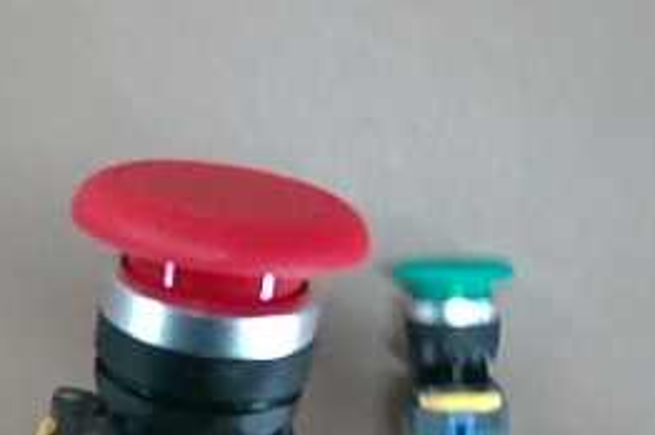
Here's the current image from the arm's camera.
From the lens, the red cap is about 11.9 cm away.
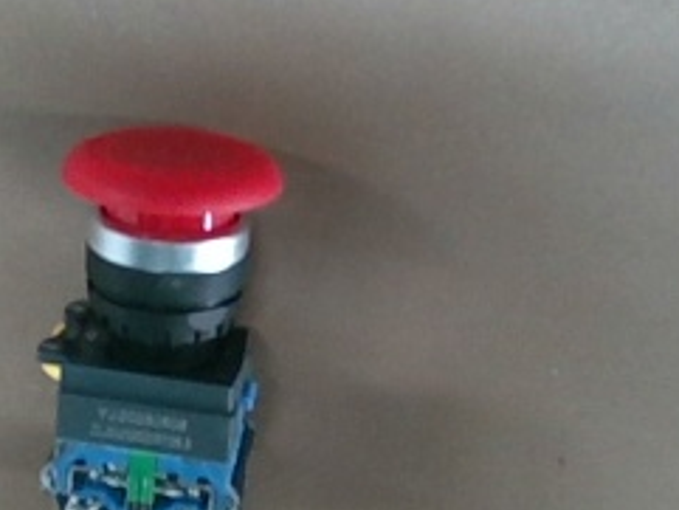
From the lens, the red cap is about 18.4 cm away.
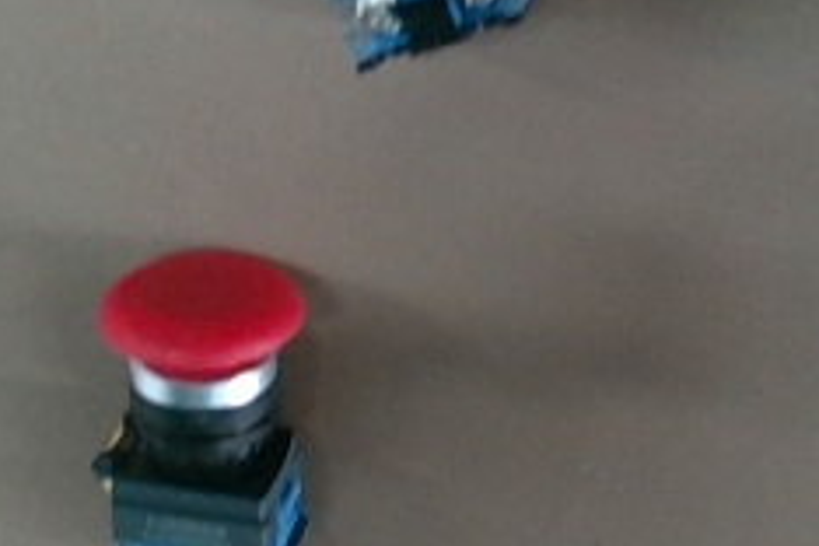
From the lens, the red cap is about 25.5 cm away.
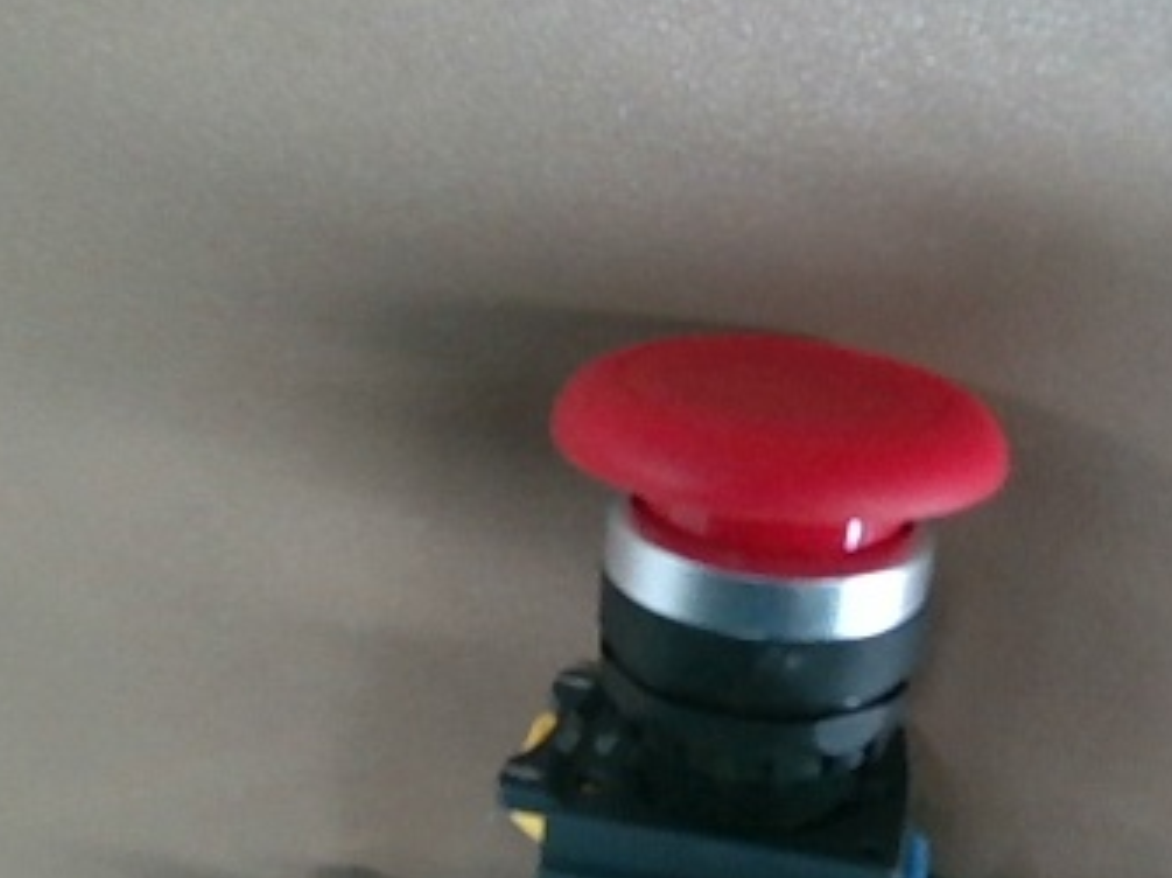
From the lens, the red cap is about 10.9 cm away.
